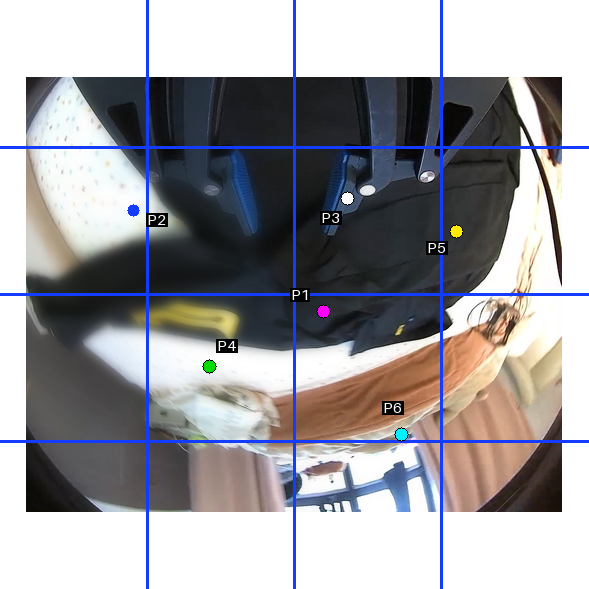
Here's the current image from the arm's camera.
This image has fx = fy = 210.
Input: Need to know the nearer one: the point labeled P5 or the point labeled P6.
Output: the point labeled P5
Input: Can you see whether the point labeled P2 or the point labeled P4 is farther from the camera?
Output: the point labeled P4
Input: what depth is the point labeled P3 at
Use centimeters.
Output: approximately 8.3 cm
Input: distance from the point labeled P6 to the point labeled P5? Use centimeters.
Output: approximately 96.0 cm
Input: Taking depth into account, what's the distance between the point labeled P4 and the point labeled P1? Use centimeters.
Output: approximately 27.9 cm
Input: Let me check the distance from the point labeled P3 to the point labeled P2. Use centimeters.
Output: approximately 23.6 cm
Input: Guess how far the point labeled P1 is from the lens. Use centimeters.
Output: approximately 32.6 cm
